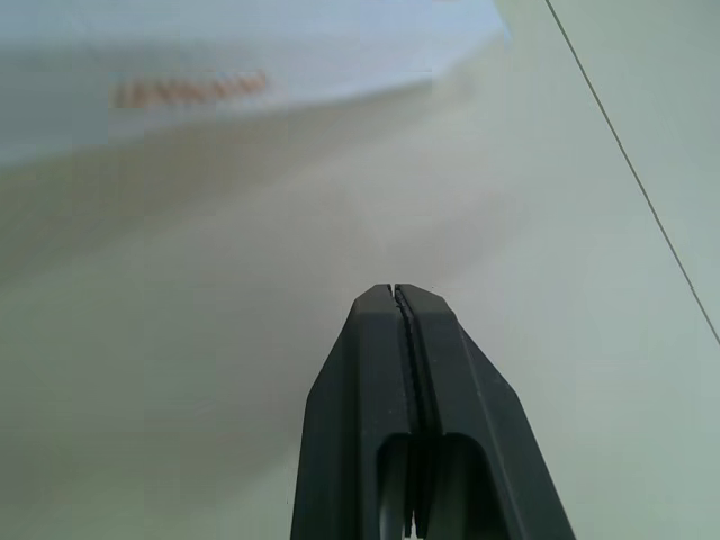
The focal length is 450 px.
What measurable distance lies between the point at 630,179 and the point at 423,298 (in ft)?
0.621

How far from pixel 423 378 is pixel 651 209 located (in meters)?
0.215

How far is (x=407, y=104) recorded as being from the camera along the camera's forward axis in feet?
0.493

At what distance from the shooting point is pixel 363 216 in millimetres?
131

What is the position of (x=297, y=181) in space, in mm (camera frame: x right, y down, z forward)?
(-16, -24, 121)

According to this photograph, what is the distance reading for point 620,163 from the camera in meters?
0.215

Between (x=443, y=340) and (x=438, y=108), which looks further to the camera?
(x=438, y=108)

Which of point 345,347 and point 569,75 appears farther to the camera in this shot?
point 569,75

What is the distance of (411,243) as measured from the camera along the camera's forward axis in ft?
0.453

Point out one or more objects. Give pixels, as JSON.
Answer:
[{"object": "lid", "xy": [226, 68]}]

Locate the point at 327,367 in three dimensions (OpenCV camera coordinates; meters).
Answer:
(-0.004, 0.015, 0.069)

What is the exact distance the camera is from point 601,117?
0.706 feet

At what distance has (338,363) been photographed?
6.9cm

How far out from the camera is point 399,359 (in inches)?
2.67

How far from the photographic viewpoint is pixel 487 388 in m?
0.065

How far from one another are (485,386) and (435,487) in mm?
16

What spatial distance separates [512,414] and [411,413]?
1.5 centimetres
